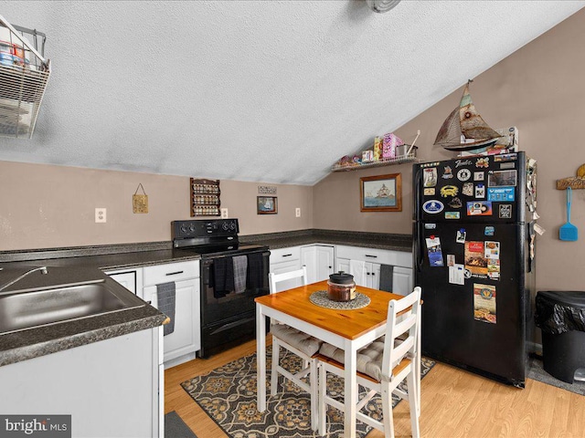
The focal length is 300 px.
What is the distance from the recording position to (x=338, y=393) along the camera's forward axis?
2031 millimetres

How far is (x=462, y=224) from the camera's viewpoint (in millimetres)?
2252

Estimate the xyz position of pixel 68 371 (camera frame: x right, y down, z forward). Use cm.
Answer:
(-67, 46, 89)

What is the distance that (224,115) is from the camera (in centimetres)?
236

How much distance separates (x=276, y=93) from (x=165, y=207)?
5.12 ft

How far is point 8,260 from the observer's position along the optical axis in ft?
7.05

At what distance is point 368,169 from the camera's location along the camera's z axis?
12.0 feet

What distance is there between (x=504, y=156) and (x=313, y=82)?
147 centimetres

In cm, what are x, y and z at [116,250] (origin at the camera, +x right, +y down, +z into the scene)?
(-156, 28, 262)

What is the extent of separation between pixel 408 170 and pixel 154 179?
267 cm

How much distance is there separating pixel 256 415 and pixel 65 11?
7.76 ft

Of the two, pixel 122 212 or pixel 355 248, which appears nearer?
pixel 122 212

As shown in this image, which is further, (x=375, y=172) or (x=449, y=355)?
(x=375, y=172)

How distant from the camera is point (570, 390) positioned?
2.09 metres

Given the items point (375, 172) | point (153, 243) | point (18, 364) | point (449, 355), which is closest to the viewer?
point (18, 364)

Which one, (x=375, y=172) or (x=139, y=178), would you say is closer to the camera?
(x=139, y=178)

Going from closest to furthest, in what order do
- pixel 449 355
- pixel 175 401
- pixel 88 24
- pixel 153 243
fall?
pixel 88 24, pixel 175 401, pixel 449 355, pixel 153 243

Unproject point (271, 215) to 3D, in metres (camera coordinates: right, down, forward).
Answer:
(-0.27, -0.04, 3.86)

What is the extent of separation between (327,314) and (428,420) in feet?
3.23

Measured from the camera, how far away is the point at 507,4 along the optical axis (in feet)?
6.81

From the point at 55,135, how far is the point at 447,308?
3.18 m

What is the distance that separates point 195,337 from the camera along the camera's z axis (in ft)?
8.14

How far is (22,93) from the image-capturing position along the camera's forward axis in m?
1.18
